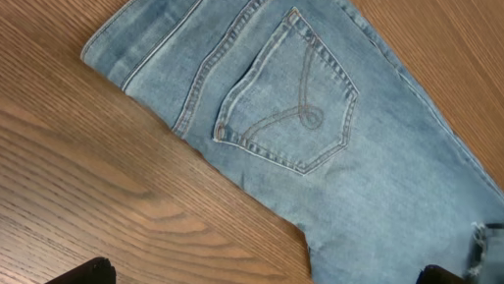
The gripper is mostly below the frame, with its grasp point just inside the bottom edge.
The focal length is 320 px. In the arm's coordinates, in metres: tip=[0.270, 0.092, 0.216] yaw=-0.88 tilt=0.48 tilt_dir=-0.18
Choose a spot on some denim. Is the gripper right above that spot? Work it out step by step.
Denim: pixel (259, 64)
Spot straight below the gripper: (179, 165)
Error right in the picture ≈ 0.080 m
Error up in the picture ≈ 0.097 m
Picture right, in the arm's axes = (cos(yaw), sin(yaw)) = (cos(-0.88), sin(-0.88)) = (0.637, -0.771)
Picture up, in the arm's axes = (-sin(yaw), cos(yaw)) = (0.771, 0.637)
Move = error right · picture right + error up · picture up = 0.080 · (0.637, -0.771) + 0.097 · (0.771, 0.637) = (0.126, 0.000) m
Target = tip + move = (0.270, 0.092) + (0.126, 0.000) = (0.396, 0.092) m
Length of the move = √(0.126² + 0.000²) = 0.126 m
Lined up (within 0.02 m)? 0.126 ≥ 0.02, so no
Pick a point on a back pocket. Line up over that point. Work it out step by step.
Back pocket: pixel (287, 107)
Spot straight below the gripper: (179, 165)
Error right in the picture ≈ 0.112 m
Error up in the picture ≈ 0.055 m
Picture right, in the arm's axes = (cos(yaw), sin(yaw)) = (cos(-0.88), sin(-0.88)) = (0.637, -0.771)
Picture up, in the arm's axes = (-sin(yaw), cos(yaw)) = (0.771, 0.637)
Move = error right · picture right + error up · picture up = 0.112 · (0.637, -0.771) + 0.055 · (0.771, 0.637) = (0.114, -0.051) m
Target = tip + move = (0.270, 0.092) + (0.114, -0.051) = (0.384, 0.041) m
Length of the move = √(0.114² + (-0.051)²) = 0.125 m
Lined up to begin with (within 0.02 m)? 0.125 ≥ 0.02, so no
